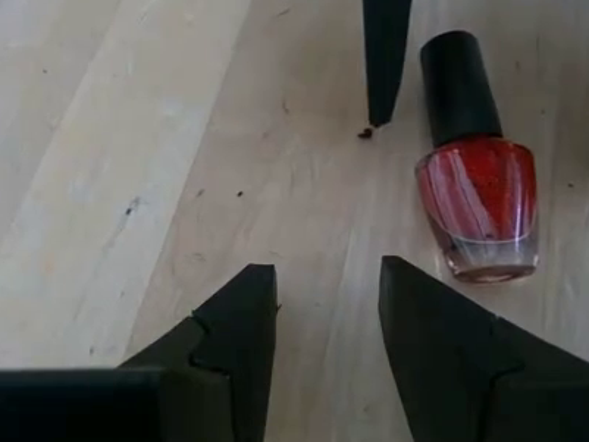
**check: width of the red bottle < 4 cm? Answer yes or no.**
Yes.

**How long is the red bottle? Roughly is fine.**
6 cm.

